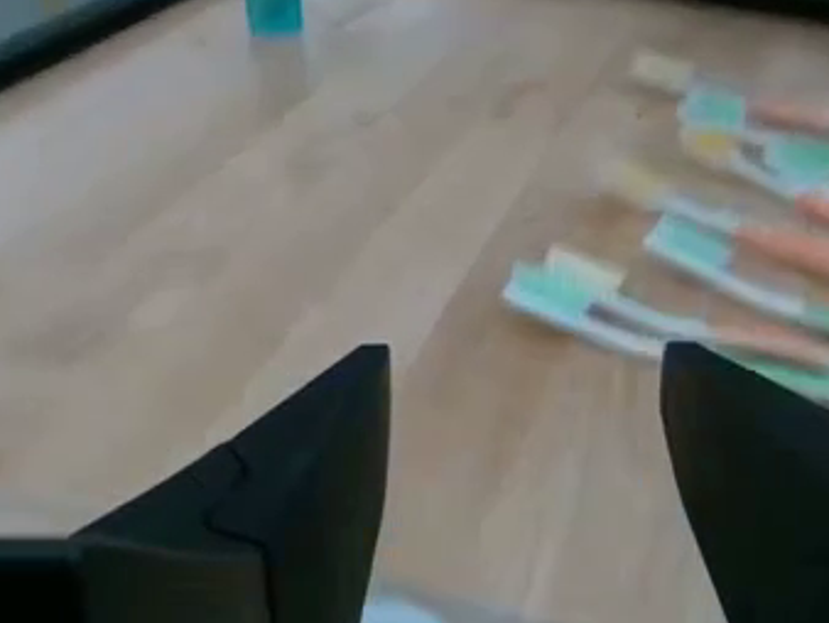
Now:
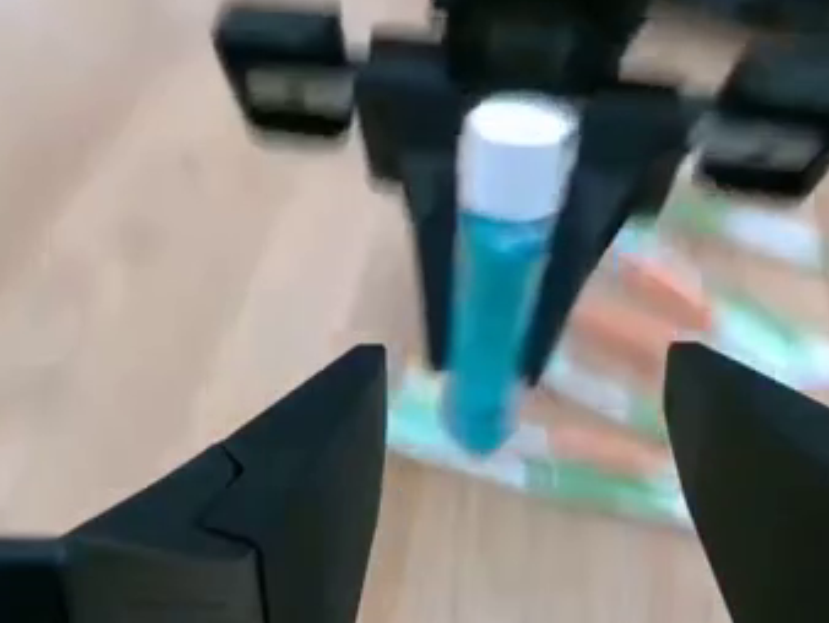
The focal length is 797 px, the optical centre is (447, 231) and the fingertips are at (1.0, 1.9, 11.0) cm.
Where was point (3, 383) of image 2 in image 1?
[173, 256]
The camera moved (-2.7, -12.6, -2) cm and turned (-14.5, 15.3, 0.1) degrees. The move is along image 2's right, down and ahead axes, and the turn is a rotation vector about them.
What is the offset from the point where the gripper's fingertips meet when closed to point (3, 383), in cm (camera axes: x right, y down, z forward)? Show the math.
Match in image 1: (173, 256)
Lens distortion: small
With the camera's turn undone = (173, 256) rotated by (14.5, -15.3, -0.1) degrees = (-109, 39)
Disparity in y = 39 - 383 = -344 px
Pixels from centre = 39 - 231 = -192 px
Depth = (focal length * move down - pixels from centre * move ahead) / disparity = (797 * (-12.6) - (-192) * (-2)) / (-344) = (-10042.2 - 384) / (-344) = -10426.2 / (-344) = 30.3 cm
Right of the camera: about -17.1 cm
Down from the camera: about 5.8 cm
From the fingertips = (right, down, depth) - fingertips = (-17.1, 5.8, 30.3) - (1.0, 1.9, 11.0) = (-18.1, 3.9, 19.3) cm
Between the fingers? no
